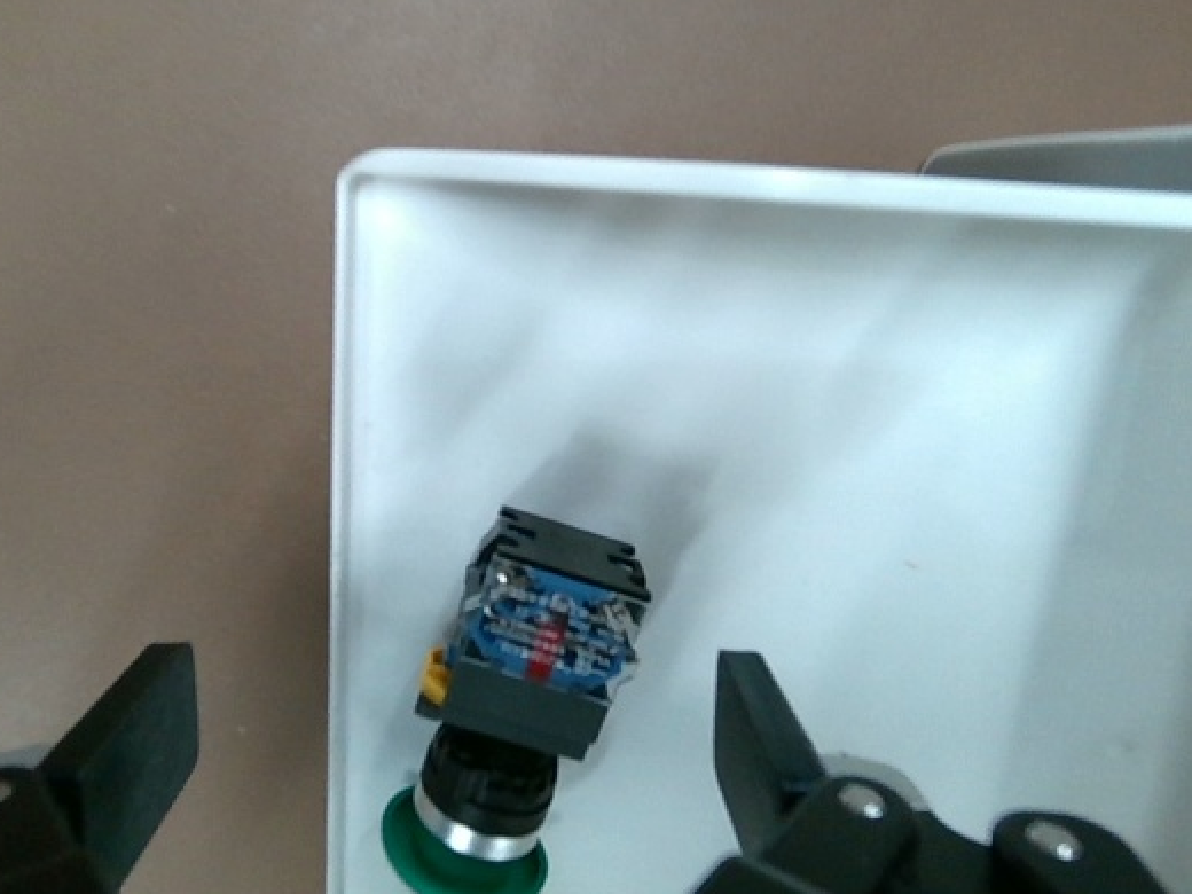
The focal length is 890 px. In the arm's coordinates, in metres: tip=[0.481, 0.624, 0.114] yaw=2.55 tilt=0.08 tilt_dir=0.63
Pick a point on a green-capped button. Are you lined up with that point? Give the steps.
Green-capped button: at (530, 702)
Spot straight below the gripper: (470, 624)
Offset right in the picture ≈ 0.012 m
Offset up in the picture ≈ -0.015 m
Picture right, in the arm's axes = (cos(yaw), sin(yaw)) = (cos(2.55), sin(2.55)) = (-0.830, 0.558)
Picture up, in the arm's axes = (-sin(yaw), cos(yaw)) = (-0.558, -0.830)
Move = offset right * picture right + offset up * picture up = 0.012 * (-0.830, 0.558) + (-0.015) * (-0.558, -0.830) = (-0.002, 0.019) m
Target = tip + move = (0.481, 0.624) + (-0.002, 0.019) = (0.479, 0.643) m
Distance to move = sqrt((-0.002)^2 + 0.019^2) = 0.019 m
Lined up (within 0.02 m)? 0.019 < 0.02, so yes
